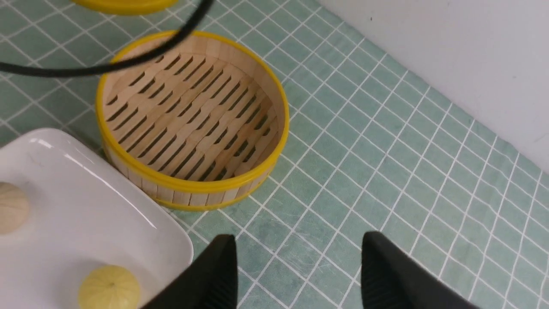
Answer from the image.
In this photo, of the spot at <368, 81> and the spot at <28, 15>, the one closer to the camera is the spot at <28, 15>.
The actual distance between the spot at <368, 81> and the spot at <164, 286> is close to 46 centimetres.
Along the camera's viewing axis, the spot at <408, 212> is 56 centimetres out.
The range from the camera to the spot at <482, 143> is 67 centimetres.
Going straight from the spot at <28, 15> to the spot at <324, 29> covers 45 centimetres.
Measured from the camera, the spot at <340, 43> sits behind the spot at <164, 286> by 28 centimetres.
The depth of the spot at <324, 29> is 69 centimetres.
